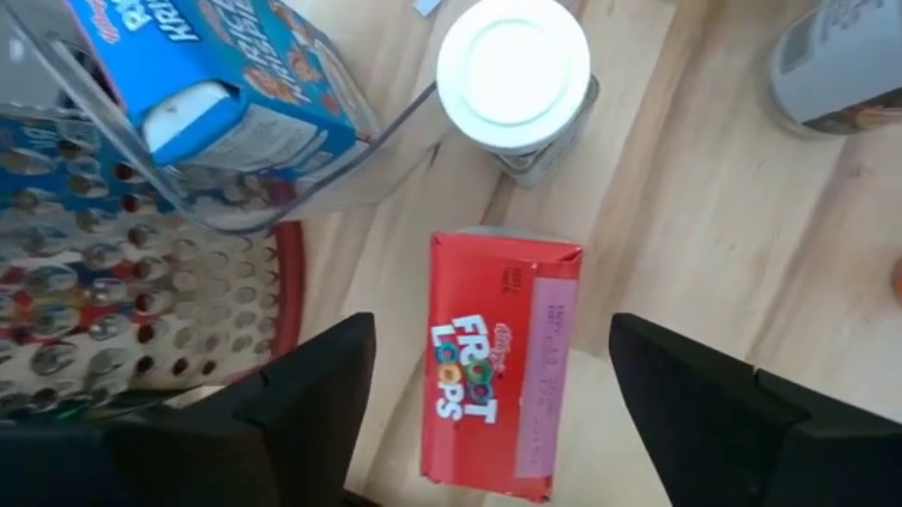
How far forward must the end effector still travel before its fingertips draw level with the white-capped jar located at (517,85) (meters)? Estimated 0.045 m.
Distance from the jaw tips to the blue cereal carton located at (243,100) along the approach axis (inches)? Something like 1.6 in.
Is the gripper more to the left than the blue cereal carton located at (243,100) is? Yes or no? no
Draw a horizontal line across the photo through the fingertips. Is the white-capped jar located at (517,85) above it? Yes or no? Yes.
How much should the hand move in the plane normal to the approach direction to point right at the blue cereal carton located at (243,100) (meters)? You'd move 0.071 m to the left and 0.053 m up.
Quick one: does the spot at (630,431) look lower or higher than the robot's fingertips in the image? The spot at (630,431) is lower in the image.
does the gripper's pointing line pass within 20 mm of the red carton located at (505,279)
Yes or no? yes
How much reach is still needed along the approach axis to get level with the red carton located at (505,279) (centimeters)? The red carton located at (505,279): 1.6 cm.
